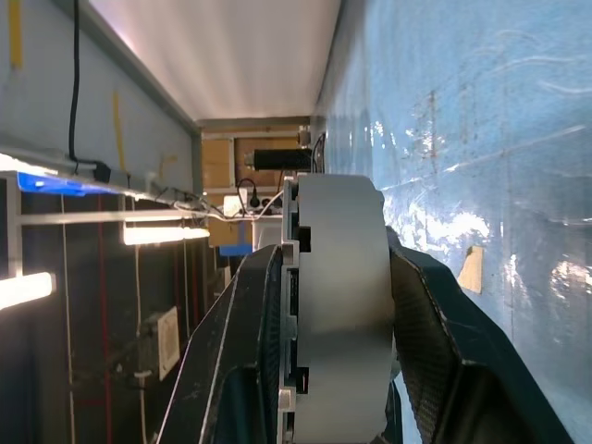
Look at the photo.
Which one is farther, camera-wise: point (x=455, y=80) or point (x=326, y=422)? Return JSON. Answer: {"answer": "point (x=455, y=80)"}
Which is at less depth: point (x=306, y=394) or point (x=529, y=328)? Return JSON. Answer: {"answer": "point (x=306, y=394)"}
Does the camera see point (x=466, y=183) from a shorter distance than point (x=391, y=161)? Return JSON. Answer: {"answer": true}
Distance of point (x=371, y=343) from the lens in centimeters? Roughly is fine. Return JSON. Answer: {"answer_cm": 9}
